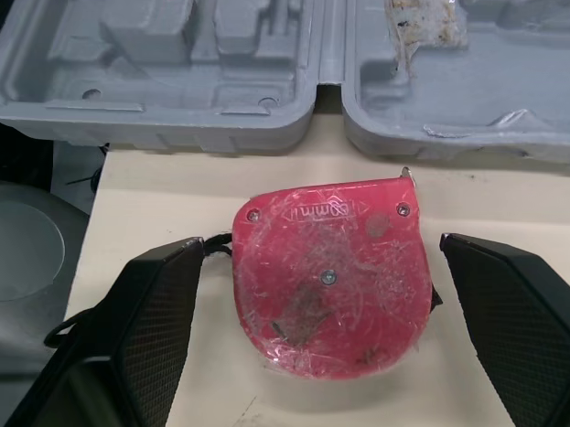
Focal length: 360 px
**Question:** From where this photo was taken, how far away is the red tape measure at column 333, row 271 in mm? Answer in JSON.
**Answer:** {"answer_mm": 100}

**Question:** What's the spatial distance between the spot at column 395, row 224 and the red tape measure at column 333, row 271 in mm? Answer in JSON.
**Answer:** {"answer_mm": 23}

**Question:** Checking: how far is the spot at column 303, row 160 from my camera right now in mm? Answer in JSON.
**Answer:** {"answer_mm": 134}

**Question:** How far off is the spot at column 427, row 58 from the spot at column 441, row 89 in mm? Answer in JSON.
**Answer:** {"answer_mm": 16}

